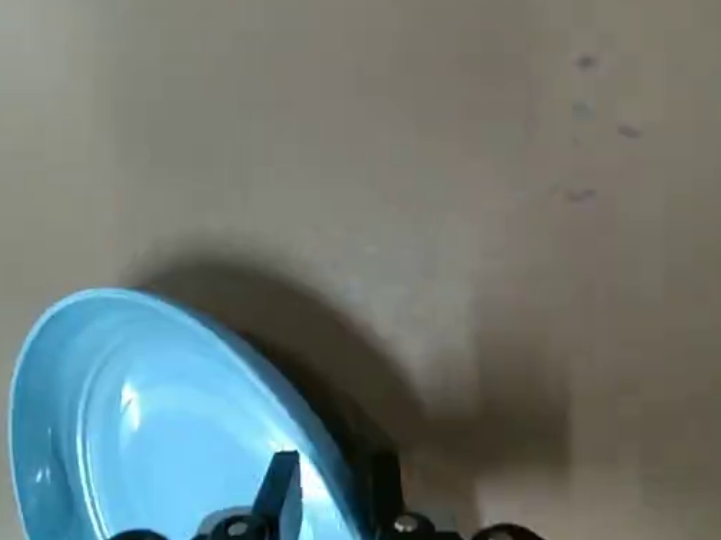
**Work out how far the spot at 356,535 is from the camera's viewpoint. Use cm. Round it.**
13 centimeters

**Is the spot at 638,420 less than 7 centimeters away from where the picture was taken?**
nope

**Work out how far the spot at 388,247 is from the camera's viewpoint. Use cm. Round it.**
15 centimeters

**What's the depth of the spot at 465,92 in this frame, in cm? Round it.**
13 centimeters

